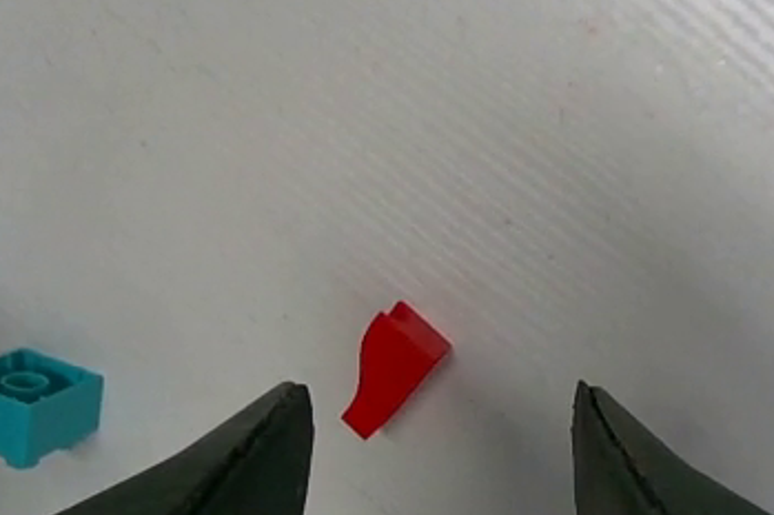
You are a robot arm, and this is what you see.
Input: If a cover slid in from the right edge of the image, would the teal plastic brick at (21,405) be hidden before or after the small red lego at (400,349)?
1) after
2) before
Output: 1)
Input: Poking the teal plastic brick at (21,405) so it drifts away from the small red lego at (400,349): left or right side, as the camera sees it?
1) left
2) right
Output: 2)
